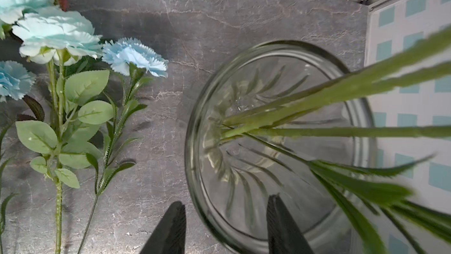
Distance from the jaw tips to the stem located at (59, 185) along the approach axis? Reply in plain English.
Depth-wise, along the approach, the stem located at (59, 185) lies in front of the fingers by 0.119 m.
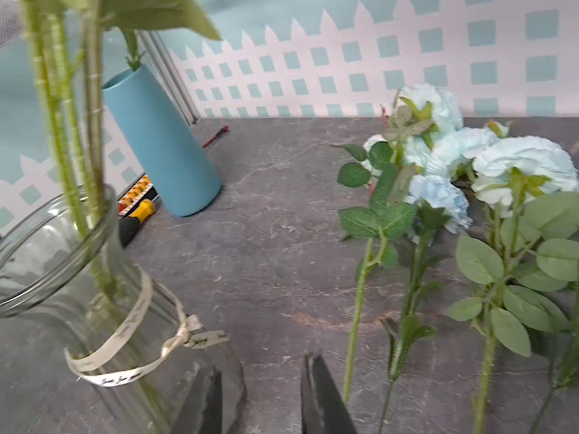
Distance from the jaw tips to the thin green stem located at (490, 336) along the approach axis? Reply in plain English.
Depth-wise, along the approach, the thin green stem located at (490, 336) lies in front of the fingers by 0.138 m.
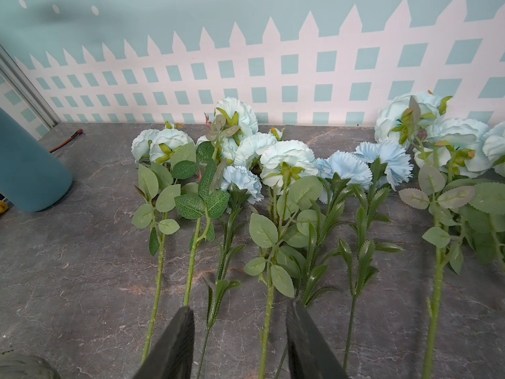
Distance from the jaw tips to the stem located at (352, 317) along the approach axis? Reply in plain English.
Depth-wise, along the approach, the stem located at (352, 317) lies in front of the fingers by 0.086 m.
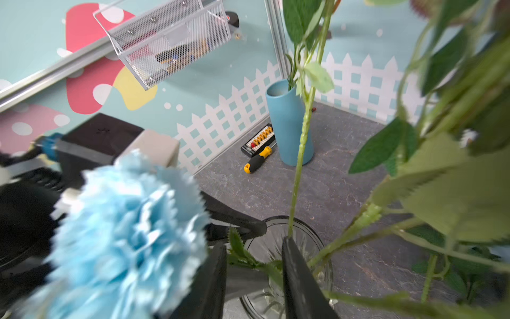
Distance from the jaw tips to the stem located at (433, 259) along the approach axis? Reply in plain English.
Depth-wise, along the approach, the stem located at (433, 259) lies in front of the fingers by 0.119 m.
